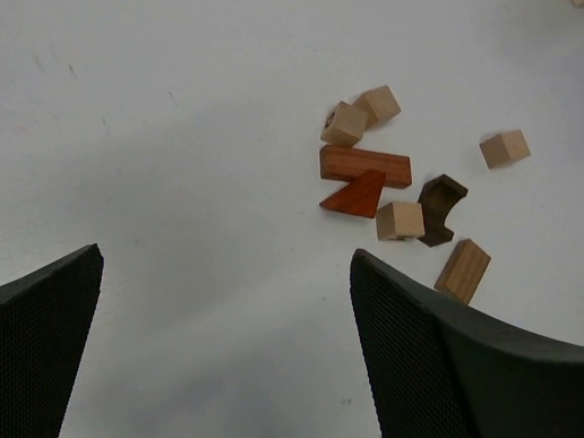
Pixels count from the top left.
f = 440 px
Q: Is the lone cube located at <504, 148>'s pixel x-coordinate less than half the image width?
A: no
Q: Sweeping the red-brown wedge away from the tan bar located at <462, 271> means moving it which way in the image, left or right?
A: left
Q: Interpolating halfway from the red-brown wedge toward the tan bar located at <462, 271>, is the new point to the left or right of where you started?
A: right
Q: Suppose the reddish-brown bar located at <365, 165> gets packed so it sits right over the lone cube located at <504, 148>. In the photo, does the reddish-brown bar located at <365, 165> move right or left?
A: right
